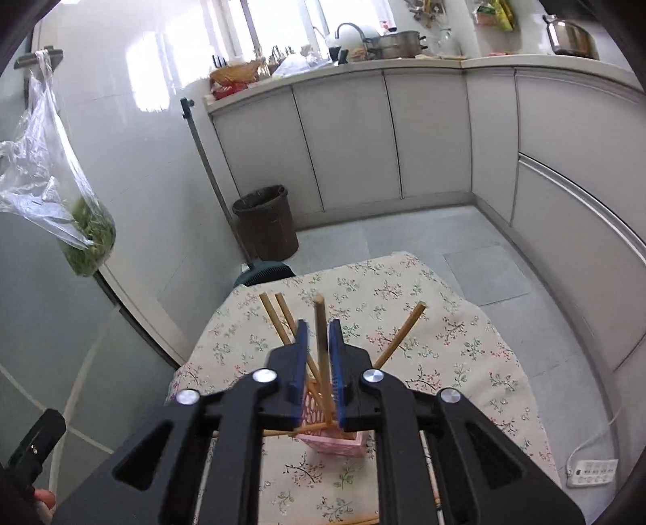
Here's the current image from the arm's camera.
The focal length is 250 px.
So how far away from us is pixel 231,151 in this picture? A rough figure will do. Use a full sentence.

The range from the camera to pixel 231,151 is 42 inches.

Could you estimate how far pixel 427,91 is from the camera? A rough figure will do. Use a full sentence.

From the viewpoint of this photo, pixel 427,91 is 33 inches away.

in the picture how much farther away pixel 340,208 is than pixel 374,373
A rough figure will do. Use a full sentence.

The front-to-back separation from pixel 374,373 back to pixel 340,208 is 46 inches.

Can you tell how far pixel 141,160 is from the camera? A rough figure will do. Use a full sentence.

The picture puts pixel 141,160 at a depth of 22 inches.

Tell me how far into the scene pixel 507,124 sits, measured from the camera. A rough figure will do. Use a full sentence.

Looking through the camera, pixel 507,124 is about 24 inches away.

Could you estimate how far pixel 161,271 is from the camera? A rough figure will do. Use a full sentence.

The camera depth at pixel 161,271 is 24 inches.

